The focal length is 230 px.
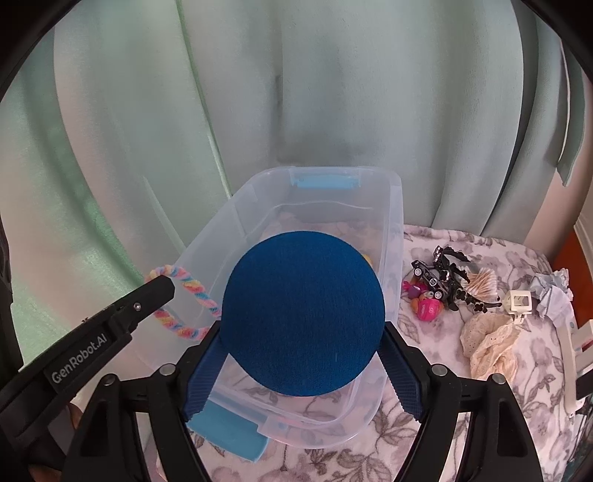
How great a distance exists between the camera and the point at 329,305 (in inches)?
3.62

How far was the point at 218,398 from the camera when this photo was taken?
11.6cm

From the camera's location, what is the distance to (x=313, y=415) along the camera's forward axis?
0.227 m

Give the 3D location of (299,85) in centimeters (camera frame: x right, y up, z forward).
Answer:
(0.0, 26.7, 27.3)

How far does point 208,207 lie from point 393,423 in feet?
1.434

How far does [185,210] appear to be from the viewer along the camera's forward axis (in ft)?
1.090

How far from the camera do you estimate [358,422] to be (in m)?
0.093

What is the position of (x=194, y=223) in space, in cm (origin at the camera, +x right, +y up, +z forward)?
(-18.0, 6.4, 35.6)

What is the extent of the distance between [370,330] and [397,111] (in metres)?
0.320

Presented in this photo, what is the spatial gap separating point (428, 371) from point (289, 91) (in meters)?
0.377

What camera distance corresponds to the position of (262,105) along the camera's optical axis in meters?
0.316

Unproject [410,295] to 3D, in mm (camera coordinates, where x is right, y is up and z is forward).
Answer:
(162, -50, 303)

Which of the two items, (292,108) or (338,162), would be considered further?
(338,162)

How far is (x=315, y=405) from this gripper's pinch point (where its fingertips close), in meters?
0.176

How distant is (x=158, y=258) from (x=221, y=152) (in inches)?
8.28

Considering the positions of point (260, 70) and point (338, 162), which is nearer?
point (260, 70)

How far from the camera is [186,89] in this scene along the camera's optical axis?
0.248 m

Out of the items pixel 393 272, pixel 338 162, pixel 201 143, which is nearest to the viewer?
pixel 393 272

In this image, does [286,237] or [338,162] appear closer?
[286,237]

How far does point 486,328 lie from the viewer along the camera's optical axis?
219 mm

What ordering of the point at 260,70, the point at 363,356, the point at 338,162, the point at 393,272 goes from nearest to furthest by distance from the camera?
the point at 363,356
the point at 393,272
the point at 260,70
the point at 338,162

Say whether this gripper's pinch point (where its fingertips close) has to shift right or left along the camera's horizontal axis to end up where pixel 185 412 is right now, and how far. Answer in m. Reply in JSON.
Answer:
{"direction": "left", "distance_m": 0.039}

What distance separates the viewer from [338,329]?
0.091m

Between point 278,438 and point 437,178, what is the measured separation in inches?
16.38

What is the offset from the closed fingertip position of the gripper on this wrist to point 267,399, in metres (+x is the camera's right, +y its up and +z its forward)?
(-0.041, -0.140, 0.121)

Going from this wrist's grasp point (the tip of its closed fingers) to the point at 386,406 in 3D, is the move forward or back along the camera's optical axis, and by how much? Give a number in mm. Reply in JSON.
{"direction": "forward", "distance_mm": 87}
